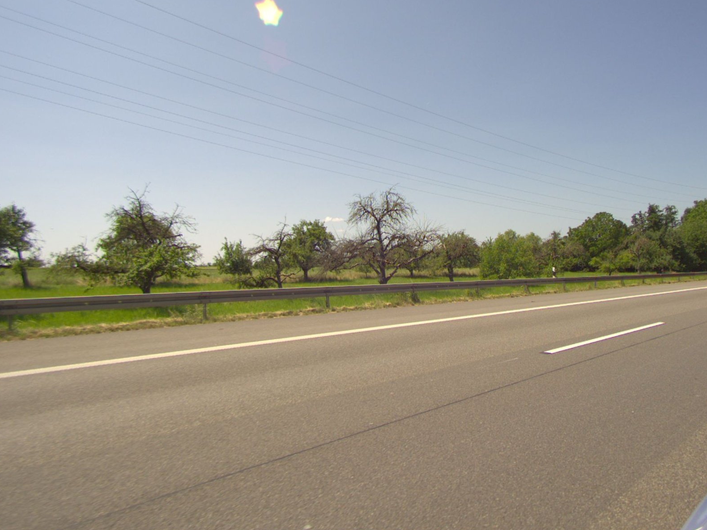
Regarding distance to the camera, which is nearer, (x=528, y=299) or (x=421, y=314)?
(x=421, y=314)

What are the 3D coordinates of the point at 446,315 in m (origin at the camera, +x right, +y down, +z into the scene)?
(2.62, 1.35, 12.31)

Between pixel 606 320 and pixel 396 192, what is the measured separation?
27.9 meters

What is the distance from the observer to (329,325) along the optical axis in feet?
34.6

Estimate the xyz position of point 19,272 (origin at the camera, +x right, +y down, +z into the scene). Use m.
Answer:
(-29.85, 0.62, 41.43)

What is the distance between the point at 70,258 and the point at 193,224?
6.74 m

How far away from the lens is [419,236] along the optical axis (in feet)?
118

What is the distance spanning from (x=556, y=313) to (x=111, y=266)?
80.7ft

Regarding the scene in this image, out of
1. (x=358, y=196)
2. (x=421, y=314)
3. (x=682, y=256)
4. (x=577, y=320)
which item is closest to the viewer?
(x=577, y=320)

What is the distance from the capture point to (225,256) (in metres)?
53.1

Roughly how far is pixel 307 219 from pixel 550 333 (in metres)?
52.1

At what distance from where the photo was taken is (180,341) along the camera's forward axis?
865 cm

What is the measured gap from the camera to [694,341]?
792 cm

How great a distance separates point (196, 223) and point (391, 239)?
717 inches

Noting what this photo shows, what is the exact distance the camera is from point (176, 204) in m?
27.6

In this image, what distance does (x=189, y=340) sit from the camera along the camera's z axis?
8.67 metres

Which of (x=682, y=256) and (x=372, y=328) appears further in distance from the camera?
(x=682, y=256)

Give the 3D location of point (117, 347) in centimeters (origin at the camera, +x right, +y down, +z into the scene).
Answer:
(-417, 140, 810)

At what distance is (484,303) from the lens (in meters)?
15.8

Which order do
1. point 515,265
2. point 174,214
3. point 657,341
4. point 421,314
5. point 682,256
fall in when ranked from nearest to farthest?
point 657,341, point 421,314, point 174,214, point 515,265, point 682,256

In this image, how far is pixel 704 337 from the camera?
27.4 feet

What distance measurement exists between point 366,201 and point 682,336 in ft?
102
